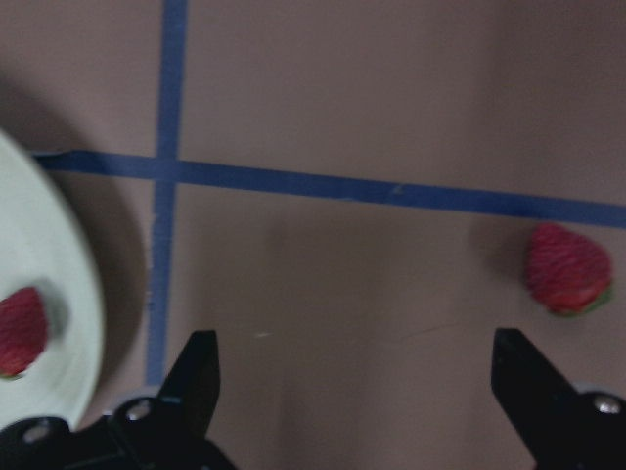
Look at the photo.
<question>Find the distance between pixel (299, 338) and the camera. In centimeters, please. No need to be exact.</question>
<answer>21 centimeters</answer>
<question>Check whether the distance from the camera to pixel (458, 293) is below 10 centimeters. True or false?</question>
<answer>false</answer>
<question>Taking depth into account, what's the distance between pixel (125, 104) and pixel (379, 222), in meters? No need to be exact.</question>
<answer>0.11 meters</answer>
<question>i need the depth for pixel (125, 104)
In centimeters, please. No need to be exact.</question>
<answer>18 centimeters</answer>
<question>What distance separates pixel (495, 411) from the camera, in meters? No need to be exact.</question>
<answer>0.22 meters</answer>
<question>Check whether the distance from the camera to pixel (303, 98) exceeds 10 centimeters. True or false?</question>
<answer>true</answer>
